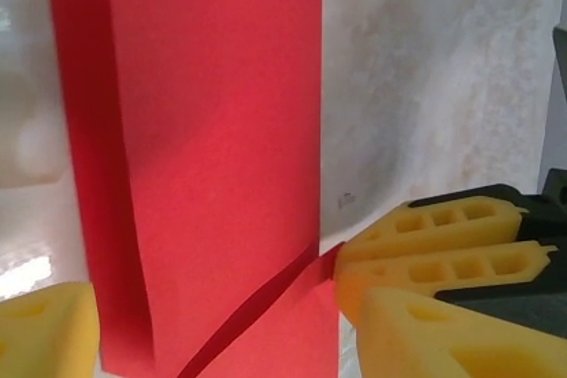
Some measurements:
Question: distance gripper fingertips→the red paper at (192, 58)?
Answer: 5.1 cm

